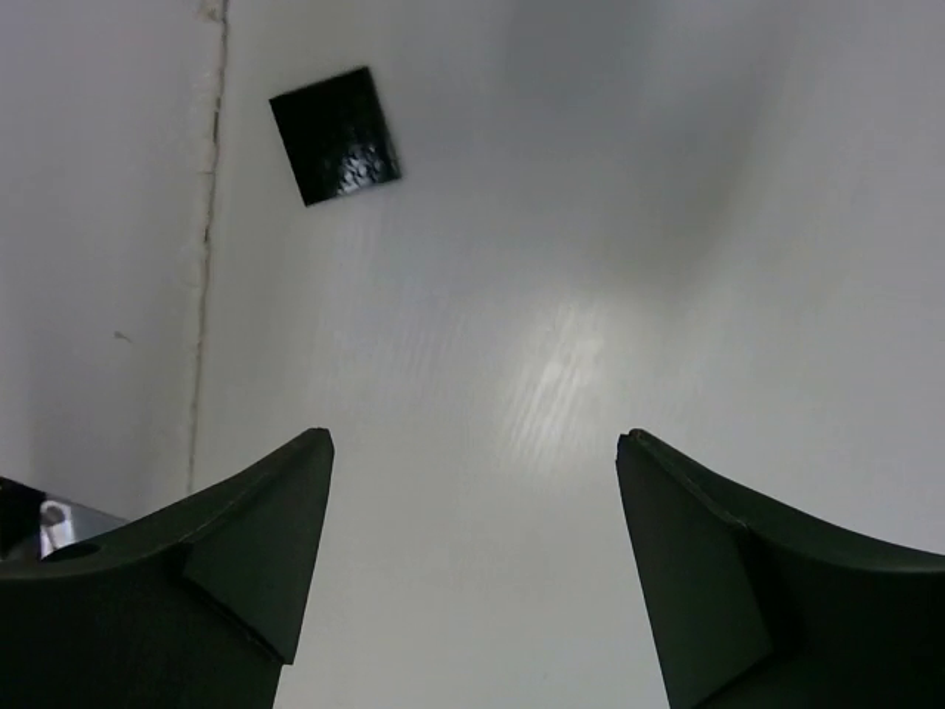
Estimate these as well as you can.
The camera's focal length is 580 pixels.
Depth-wise, along the approach, the black square at x=332, y=126 lies in front of the fingers by 6.4 inches.
Seen from the wrist camera, the black square at x=332, y=126 is offset from the fingertips by 2.4 inches to the left.
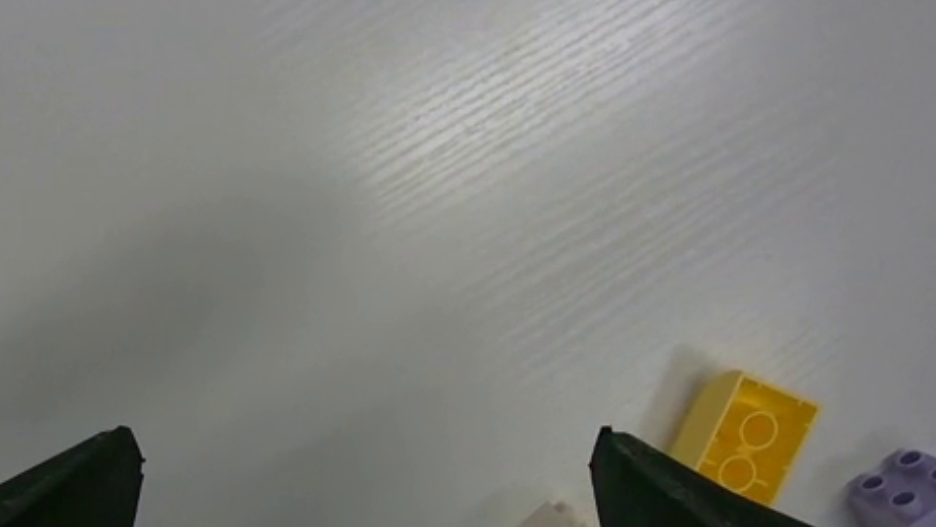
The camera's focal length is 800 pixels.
Depth-wise, along the approach, the purple brick at x=924, y=507 lies in front of the fingers by 1.8 inches.
Seen from the wrist camera, the purple brick at x=924, y=507 is offset from the fingertips by 7.2 inches to the right.
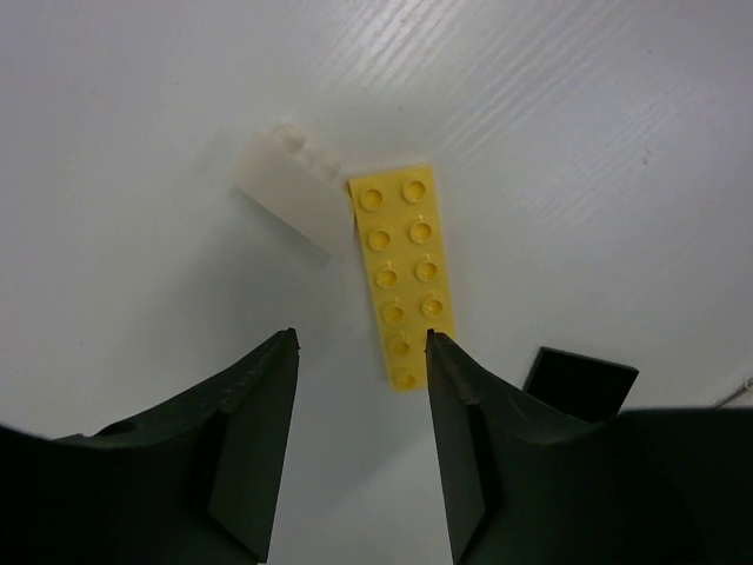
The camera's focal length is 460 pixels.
Depth-wise, along the approach, the small yellow lego at x=395, y=206 lies in front of the fingers by 2.1 inches.
Seen from the wrist camera, the small yellow lego at x=395, y=206 is offset from the fingertips by 0.5 inches to the right.
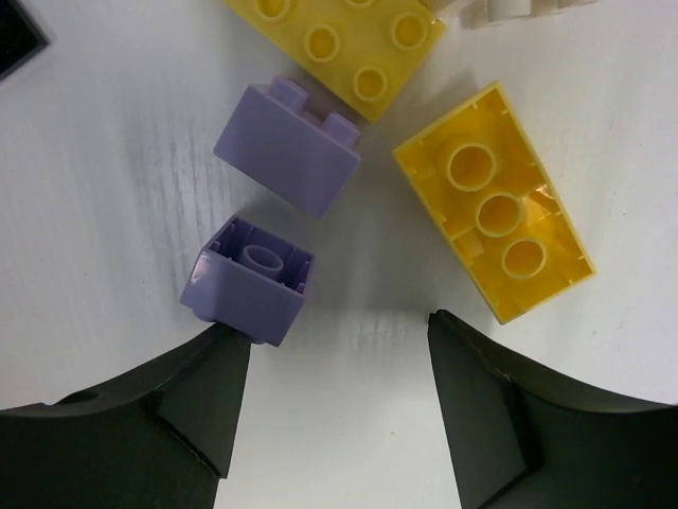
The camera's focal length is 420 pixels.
Depth-wise, along the approach, the black square at x=22, y=39 lies in front of the fingers by 1.6 inches.
Seen from the wrist camera, the yellow brick at x=474, y=169 is offset from the fingertips by 1.5 inches to the right.
